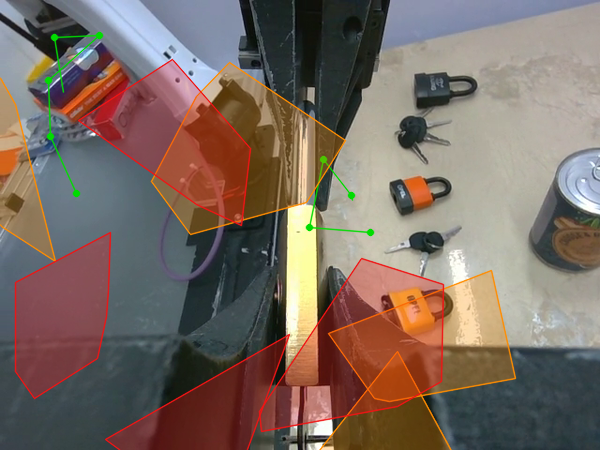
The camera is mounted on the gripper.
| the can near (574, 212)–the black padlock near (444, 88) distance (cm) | 29 |
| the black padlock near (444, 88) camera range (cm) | 53 |
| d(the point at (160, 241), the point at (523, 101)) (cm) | 56 |
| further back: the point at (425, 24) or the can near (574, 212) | point at (425, 24) |
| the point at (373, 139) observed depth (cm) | 54 |
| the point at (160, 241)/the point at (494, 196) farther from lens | point at (160, 241) |
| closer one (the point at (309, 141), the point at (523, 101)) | point at (309, 141) |
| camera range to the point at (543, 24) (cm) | 58 |
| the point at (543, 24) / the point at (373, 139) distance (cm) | 34 |
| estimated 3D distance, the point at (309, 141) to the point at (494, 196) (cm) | 37 |
